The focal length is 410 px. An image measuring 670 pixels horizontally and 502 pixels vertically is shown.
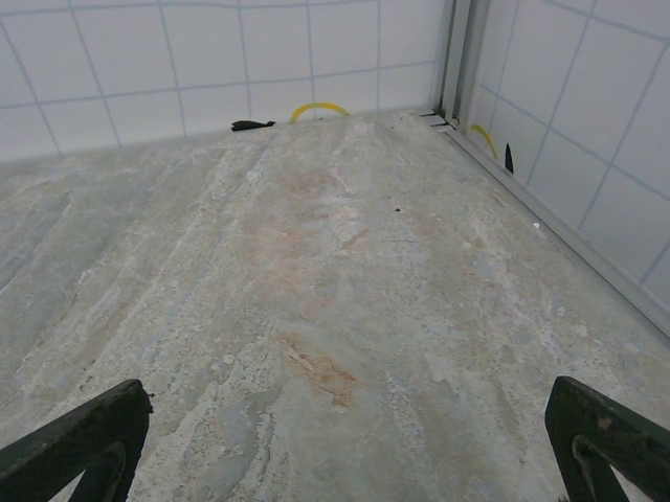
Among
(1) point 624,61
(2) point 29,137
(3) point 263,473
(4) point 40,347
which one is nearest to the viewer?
(3) point 263,473

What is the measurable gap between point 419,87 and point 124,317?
41.8cm

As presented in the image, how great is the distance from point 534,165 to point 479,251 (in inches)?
7.30

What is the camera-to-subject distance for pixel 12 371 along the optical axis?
21.4 centimetres

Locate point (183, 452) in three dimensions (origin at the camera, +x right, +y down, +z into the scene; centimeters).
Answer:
(-6.9, 9.0, 18.1)

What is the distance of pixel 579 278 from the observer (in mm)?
258

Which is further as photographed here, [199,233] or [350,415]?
[199,233]

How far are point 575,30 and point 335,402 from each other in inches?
13.61

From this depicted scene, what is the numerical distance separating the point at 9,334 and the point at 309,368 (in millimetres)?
175

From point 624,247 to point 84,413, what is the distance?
37.3 cm

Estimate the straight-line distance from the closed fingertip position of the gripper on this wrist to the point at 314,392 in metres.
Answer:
0.114

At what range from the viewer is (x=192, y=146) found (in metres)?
0.403

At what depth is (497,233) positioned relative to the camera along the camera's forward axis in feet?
0.961

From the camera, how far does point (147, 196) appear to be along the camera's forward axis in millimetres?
338

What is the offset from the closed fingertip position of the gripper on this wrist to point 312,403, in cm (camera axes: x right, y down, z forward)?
(-1.5, 3.9, 10.3)

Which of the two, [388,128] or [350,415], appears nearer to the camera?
[350,415]

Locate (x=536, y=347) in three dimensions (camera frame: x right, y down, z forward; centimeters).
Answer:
(10.7, 5.2, 21.9)

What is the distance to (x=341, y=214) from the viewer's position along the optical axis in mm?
313

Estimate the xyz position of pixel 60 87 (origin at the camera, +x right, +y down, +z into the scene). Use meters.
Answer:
(-0.274, -0.162, 0.398)

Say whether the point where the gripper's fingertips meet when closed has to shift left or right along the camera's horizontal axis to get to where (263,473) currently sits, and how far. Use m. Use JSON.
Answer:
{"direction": "left", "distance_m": 0.034}

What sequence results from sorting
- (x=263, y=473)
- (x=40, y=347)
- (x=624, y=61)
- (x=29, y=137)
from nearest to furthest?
(x=263, y=473) → (x=40, y=347) → (x=624, y=61) → (x=29, y=137)

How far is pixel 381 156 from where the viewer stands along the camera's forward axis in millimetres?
381

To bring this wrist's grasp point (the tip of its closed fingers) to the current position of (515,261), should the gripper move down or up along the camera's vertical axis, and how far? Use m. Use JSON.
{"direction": "up", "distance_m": 0.028}

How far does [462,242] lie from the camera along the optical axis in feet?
0.940

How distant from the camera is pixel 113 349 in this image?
0.731 feet

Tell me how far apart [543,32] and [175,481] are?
43.1cm
